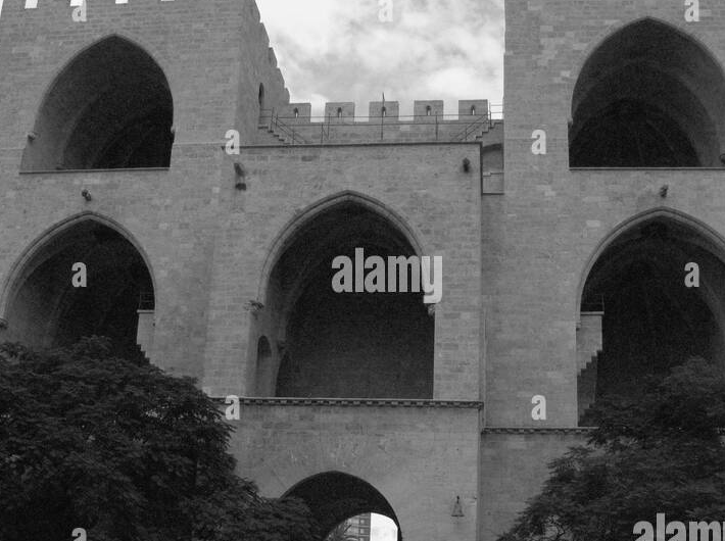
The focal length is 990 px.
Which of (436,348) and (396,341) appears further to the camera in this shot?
(396,341)

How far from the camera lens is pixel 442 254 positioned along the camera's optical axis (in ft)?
84.1

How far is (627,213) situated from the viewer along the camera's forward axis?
27.6 meters

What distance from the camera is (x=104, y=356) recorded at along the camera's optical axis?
22.7 metres

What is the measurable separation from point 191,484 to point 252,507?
1580 millimetres

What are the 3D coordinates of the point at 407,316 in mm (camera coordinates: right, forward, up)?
(1466, 31610, -1497)

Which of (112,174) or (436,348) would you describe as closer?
(436,348)

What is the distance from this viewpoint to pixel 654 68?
31972 mm

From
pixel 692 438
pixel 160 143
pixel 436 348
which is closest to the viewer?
pixel 692 438

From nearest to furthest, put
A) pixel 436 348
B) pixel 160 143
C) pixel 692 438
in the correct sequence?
pixel 692 438, pixel 436 348, pixel 160 143

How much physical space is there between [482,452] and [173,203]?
11565 mm

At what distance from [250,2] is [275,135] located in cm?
425

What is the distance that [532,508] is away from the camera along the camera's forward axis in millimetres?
20931

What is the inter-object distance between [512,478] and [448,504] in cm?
290

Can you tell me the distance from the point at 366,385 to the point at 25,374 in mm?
12609

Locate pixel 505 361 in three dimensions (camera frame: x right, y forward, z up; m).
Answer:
(3.89, 26.53, -2.48)

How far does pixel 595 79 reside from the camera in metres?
31.6

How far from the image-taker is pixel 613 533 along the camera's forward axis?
18989 mm

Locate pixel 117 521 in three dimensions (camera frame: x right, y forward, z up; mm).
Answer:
(-5125, 20566, -5258)

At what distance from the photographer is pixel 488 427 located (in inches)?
1013

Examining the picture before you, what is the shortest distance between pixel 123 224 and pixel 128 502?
11588 millimetres

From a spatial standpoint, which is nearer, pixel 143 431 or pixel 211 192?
pixel 143 431

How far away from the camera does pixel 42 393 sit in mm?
20642
